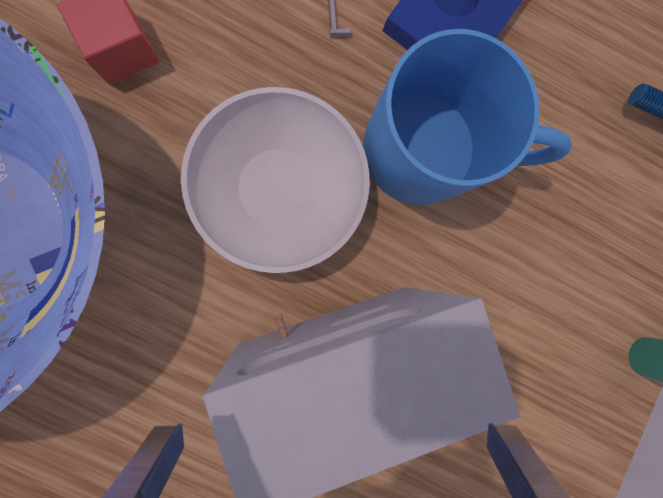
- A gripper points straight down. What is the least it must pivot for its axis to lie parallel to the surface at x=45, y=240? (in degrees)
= 90
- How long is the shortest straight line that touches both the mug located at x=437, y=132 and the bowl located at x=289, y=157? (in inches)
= 0.2
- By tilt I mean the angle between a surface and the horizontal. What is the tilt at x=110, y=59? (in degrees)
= 90
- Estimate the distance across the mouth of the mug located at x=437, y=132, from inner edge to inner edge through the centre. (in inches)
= 3.1
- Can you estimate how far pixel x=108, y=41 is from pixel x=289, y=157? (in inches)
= 5.0
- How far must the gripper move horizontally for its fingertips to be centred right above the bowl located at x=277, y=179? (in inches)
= 4.3
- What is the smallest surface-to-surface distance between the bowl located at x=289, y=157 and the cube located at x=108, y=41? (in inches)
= 2.4
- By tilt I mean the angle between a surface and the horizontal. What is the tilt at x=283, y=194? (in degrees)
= 0
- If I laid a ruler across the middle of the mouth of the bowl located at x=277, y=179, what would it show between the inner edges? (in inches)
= 4.3
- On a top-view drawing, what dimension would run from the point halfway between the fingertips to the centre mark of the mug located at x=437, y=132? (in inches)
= 6.3
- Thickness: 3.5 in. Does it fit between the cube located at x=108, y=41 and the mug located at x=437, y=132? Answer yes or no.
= Yes
